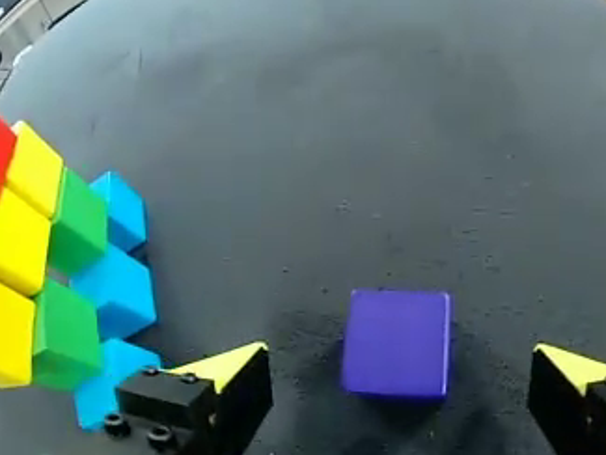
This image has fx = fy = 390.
camera distance difference pixel <317, 442> vs pixel <399, 336> ... 2.1 cm
distance camera to the purple cube @ <398, 342> ... 10.3 cm
pixel <327, 390> camera distance ... 13.3 cm
pixel <502, 191> distance to camera ... 14.4 cm
pixel <250, 84> camera depth ... 23.1 cm
deeper of pixel <68, 142> and pixel <385, 314> ... Pixel <68, 142>
